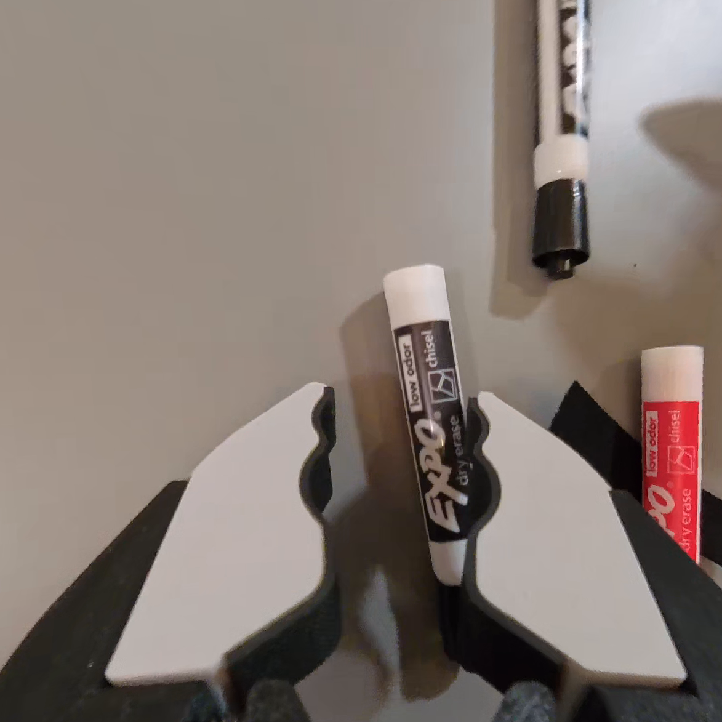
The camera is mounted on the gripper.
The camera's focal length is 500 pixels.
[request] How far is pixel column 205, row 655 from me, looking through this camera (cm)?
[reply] Its depth is about 6.2 cm.
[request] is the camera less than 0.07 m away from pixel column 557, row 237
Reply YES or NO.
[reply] NO
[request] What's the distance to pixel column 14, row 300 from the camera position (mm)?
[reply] Approximately 145 mm.
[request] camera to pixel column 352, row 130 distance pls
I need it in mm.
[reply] The camera is 168 mm from pixel column 352, row 130.
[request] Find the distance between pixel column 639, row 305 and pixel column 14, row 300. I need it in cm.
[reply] Somewhere around 19.6 cm.
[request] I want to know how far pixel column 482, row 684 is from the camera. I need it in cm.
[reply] I'd say 14.7 cm.
